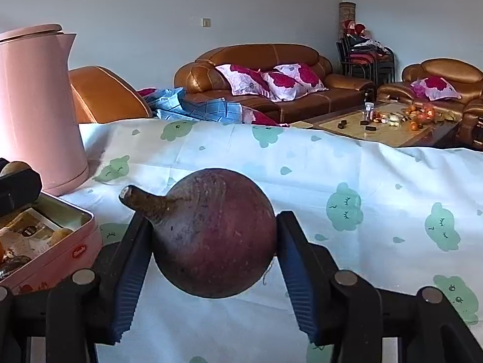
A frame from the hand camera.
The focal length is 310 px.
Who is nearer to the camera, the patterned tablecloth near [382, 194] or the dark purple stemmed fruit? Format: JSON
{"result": "dark purple stemmed fruit"}
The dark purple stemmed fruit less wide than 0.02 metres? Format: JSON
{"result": false}
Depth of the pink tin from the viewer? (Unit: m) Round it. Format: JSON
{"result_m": 0.22}
